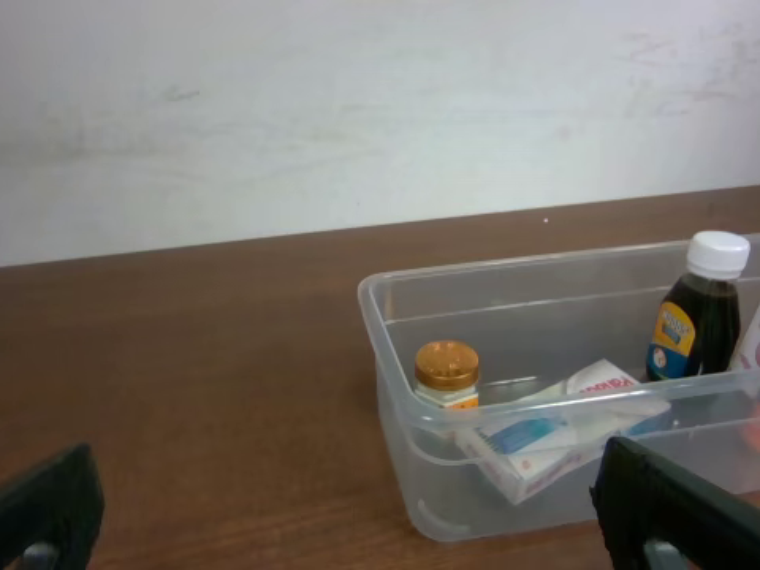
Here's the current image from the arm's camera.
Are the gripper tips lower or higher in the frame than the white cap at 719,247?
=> lower
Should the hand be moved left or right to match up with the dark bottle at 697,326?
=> right
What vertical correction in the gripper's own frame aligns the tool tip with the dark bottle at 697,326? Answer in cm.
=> down: 9.3 cm
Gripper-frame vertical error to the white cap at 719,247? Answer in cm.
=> down: 4.1 cm
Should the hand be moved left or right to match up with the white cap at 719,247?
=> right
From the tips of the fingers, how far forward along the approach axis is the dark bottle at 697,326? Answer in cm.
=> approx. 20.9 cm
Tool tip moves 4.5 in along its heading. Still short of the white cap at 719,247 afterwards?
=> yes
